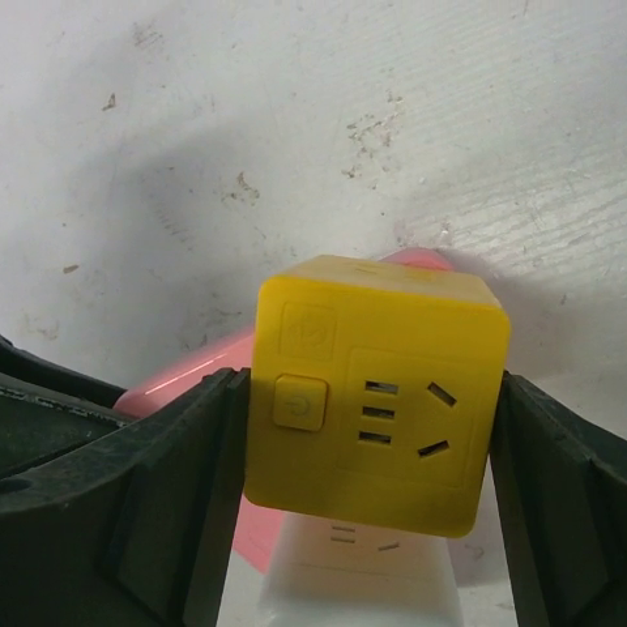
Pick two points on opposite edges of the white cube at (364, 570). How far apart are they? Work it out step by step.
Actual size ≈ 5.4 cm
Opposite edges: (269, 570), (452, 570)
Size in pixels = 452 - 269 = 183 px
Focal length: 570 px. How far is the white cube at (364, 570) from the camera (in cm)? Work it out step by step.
Distance from the camera = focal length · actual size / size in pixels = 570 · 5.4 / 183 = 16.8 cm
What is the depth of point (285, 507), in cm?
13.9
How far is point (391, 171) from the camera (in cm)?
22.7
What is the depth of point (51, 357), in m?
0.325
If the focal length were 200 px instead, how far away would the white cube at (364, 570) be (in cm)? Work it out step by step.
Distance from the camera = focal length · actual size / size in pixels = 200 · 5.4 / 183 = 5.9 cm
